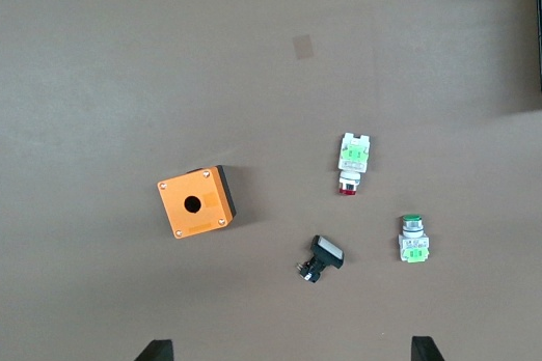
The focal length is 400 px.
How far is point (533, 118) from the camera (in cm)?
56.1
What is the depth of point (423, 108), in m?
0.56
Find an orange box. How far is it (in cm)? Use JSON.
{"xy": [196, 196], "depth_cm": 50.8}
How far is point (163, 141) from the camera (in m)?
0.56
